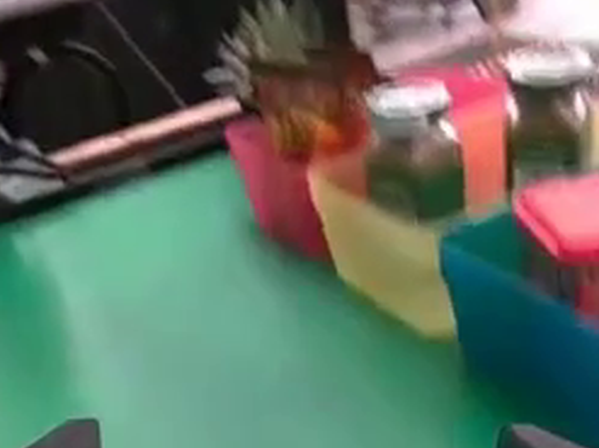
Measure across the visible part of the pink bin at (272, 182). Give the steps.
Physical size ≈ 10.8 cm
Opposite edges: (251, 117), (303, 255)
Size in pixels = √((303 − 251)² + (255 − 117)²) = 147 px
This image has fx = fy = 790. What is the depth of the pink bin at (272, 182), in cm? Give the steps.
Depth = focal length × physical size ÷ size in pixels = 790 × 10.8 ÷ 147 = 58.0 cm
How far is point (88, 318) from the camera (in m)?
0.519
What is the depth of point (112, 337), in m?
0.490
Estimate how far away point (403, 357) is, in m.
0.410
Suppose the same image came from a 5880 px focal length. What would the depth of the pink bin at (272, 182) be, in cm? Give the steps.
Depth = focal length × physical size ÷ size in pixels = 5880 × 10.8 ÷ 147 = 432.0 cm
